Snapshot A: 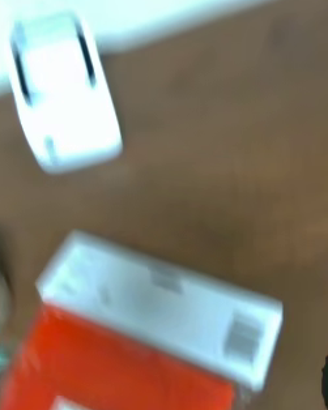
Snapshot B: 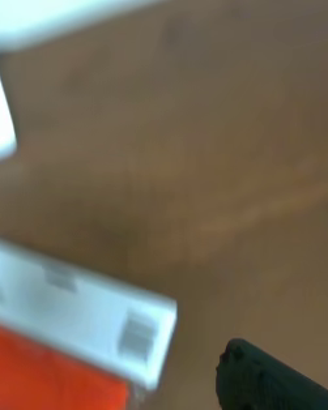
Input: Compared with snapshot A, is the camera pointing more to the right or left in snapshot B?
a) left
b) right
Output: b) right
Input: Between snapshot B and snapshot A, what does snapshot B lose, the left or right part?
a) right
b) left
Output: b) left
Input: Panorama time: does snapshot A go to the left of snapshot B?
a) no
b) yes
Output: b) yes
